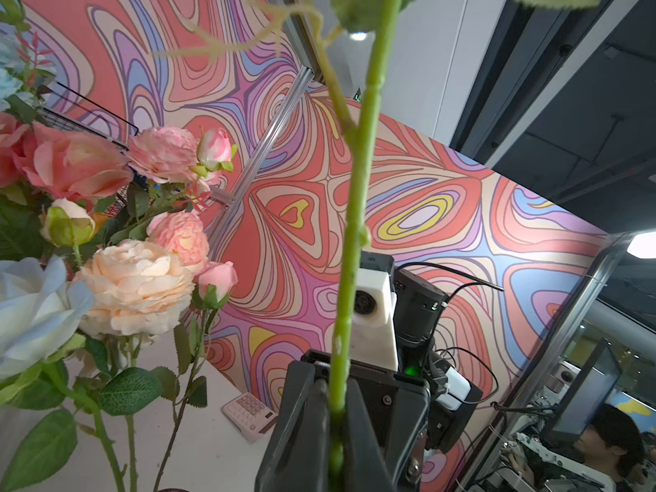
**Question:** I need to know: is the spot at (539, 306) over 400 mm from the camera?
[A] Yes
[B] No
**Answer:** A

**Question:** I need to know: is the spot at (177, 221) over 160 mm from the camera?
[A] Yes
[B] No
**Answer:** A

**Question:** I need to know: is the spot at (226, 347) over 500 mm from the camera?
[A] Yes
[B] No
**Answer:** A

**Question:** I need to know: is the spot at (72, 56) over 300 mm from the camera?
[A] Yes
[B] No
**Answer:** A

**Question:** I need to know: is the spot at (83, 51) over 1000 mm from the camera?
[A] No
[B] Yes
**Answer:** A

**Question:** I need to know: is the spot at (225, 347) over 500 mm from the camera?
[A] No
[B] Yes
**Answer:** B

